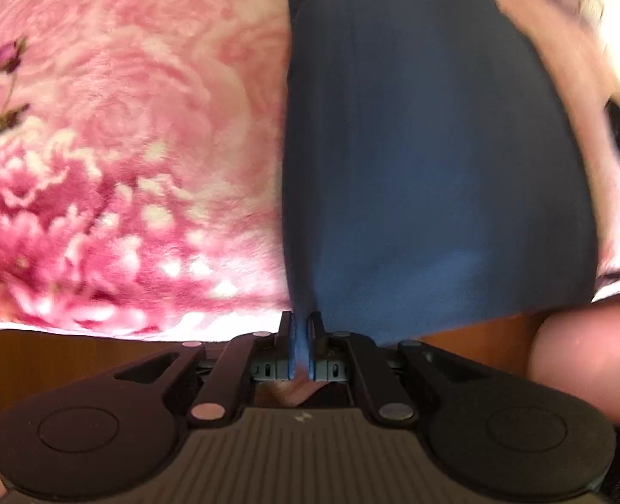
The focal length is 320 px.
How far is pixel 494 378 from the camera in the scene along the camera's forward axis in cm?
6.7

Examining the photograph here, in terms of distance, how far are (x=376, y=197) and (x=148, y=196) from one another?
5.51 inches

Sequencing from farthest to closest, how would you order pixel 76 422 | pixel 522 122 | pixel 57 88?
pixel 522 122, pixel 57 88, pixel 76 422

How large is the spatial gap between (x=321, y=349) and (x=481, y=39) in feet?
1.071

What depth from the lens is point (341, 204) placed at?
197 mm

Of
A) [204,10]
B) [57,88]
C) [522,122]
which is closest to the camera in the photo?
[57,88]

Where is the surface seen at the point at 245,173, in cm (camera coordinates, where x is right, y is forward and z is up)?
(-3.9, 18.7, 4.7)

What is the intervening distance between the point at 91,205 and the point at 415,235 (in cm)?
20.6

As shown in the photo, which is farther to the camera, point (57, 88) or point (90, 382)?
point (57, 88)

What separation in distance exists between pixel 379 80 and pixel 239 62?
3.92 inches

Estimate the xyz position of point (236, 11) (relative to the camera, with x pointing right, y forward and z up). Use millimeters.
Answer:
(-55, 191, 183)

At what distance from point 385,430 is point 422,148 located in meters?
0.200

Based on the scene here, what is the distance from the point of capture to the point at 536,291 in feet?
0.786

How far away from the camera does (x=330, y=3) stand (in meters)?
0.206

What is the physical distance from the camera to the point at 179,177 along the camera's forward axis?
0.172 m

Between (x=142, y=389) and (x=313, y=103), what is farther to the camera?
(x=313, y=103)

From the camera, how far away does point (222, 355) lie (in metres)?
0.087

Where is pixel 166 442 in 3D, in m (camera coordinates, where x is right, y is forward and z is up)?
(-0.026, 0.047, -0.035)

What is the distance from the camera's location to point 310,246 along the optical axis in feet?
0.616

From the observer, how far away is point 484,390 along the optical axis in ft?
0.205

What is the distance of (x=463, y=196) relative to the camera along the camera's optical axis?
8.52 inches

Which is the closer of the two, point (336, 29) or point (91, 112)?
point (91, 112)

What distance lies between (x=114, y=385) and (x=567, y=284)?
13.94 inches
